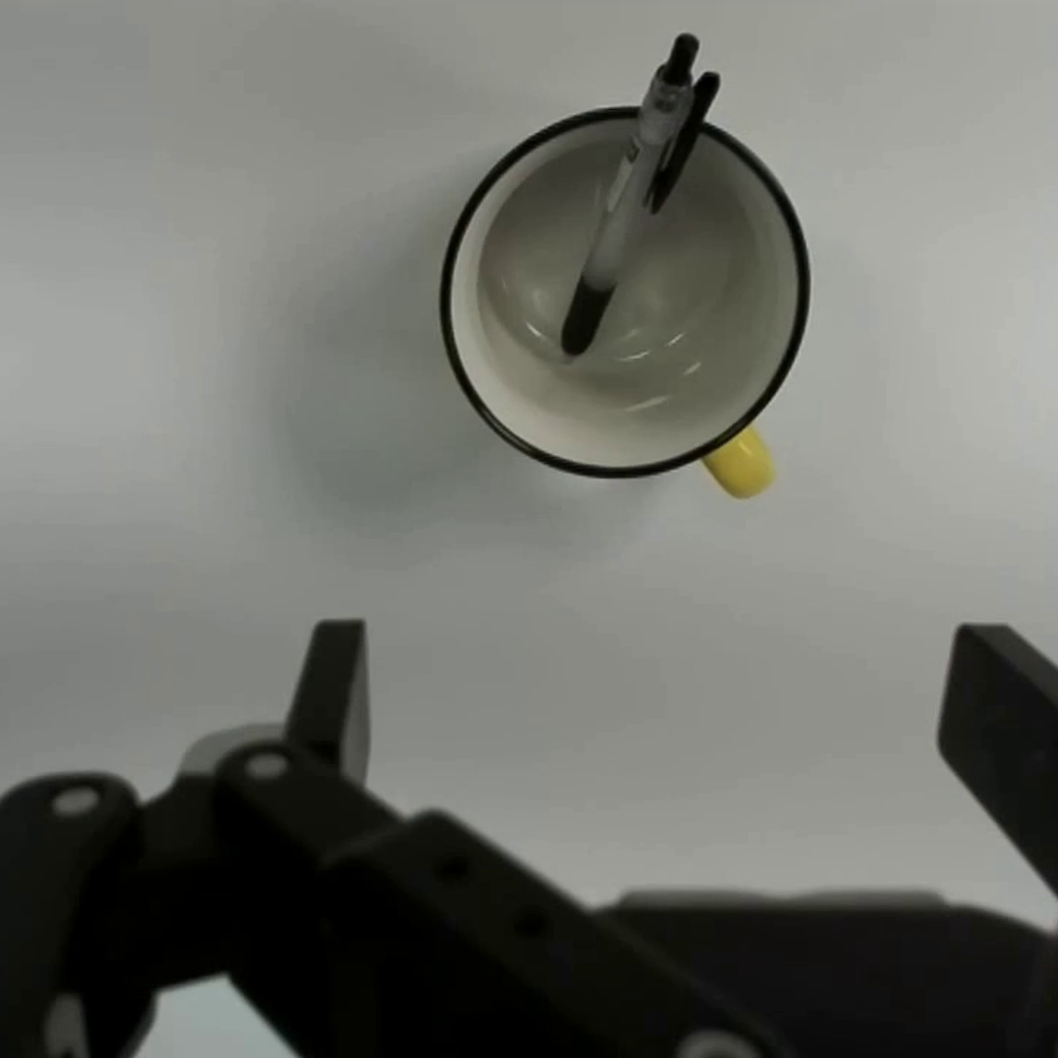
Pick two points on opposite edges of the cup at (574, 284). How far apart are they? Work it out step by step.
Physical size ≈ 9.5 cm
Edges: (446, 257), (803, 332)
Size in the image = √((803 − 446)² + (332 − 257)²) = 365 px
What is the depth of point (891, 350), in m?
0.368
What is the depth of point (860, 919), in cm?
9.5
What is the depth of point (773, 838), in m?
0.450
